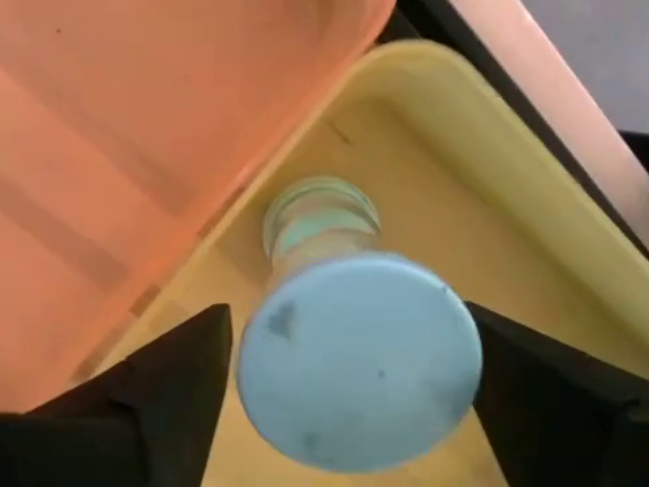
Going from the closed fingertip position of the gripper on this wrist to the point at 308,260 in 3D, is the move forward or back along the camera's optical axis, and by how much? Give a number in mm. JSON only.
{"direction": "back", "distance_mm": 30}

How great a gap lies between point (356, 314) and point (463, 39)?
0.406ft

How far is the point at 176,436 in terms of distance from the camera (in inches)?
2.76

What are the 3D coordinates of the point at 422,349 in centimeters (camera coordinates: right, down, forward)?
(1.7, 1.8, 7.6)

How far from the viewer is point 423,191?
0.562 feet

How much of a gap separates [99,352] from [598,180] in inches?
8.46

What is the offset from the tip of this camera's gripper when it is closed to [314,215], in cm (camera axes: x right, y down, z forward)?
(-0.9, -2.7, 2.2)

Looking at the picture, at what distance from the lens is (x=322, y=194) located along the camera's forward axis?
6.00 inches

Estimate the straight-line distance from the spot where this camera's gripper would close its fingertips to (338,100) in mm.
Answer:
84

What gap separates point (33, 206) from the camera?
0.161 m

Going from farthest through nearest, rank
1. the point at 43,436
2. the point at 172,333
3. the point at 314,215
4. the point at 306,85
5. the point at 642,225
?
1. the point at 642,225
2. the point at 306,85
3. the point at 314,215
4. the point at 172,333
5. the point at 43,436

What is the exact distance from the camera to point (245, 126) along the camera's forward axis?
0.158 m

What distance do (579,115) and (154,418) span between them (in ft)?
0.575

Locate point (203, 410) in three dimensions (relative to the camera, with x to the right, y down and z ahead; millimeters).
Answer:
(-23, 32, 83)

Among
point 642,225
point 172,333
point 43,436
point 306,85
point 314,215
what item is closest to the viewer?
point 43,436

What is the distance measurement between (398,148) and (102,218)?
0.116 meters

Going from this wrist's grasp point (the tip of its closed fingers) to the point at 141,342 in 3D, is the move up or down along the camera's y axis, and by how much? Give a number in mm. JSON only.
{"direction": "down", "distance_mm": 24}

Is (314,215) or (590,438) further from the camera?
(314,215)

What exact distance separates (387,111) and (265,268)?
7.6 centimetres

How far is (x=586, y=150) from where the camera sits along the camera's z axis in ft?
0.558

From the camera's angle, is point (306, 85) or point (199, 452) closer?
point (199, 452)

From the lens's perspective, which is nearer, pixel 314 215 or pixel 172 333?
pixel 172 333

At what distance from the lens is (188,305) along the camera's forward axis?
7.02 inches

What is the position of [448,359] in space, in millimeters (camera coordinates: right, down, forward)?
(21, 20, 77)

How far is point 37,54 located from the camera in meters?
0.145

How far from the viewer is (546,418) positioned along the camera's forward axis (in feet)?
0.240
